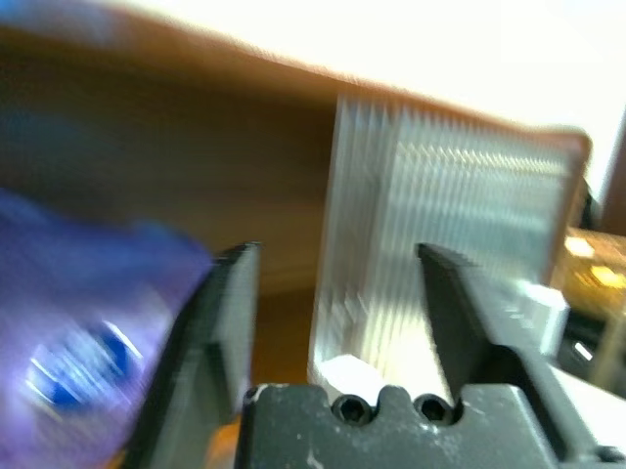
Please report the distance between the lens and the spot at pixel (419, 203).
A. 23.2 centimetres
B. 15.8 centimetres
A. 23.2 centimetres
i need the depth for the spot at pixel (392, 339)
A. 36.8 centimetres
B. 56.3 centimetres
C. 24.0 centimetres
C. 24.0 centimetres
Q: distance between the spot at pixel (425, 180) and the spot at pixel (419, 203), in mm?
15 millimetres
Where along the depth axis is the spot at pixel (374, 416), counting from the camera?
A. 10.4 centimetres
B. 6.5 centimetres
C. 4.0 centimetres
B. 6.5 centimetres
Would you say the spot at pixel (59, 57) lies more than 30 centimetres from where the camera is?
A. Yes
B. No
B. No
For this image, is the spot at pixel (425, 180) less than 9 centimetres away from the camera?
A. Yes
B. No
B. No
